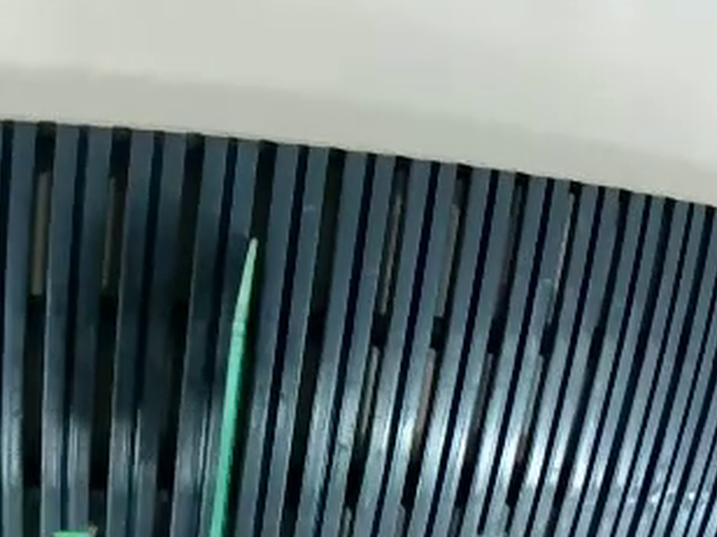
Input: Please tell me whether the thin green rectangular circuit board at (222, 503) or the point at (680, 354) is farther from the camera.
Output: The point at (680, 354)
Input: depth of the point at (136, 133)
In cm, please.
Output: 17.2 cm
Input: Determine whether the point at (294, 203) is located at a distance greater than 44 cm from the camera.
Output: No
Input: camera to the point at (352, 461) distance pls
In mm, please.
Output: 208 mm
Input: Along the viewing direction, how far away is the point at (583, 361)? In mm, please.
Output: 220 mm
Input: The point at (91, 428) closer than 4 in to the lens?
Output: No
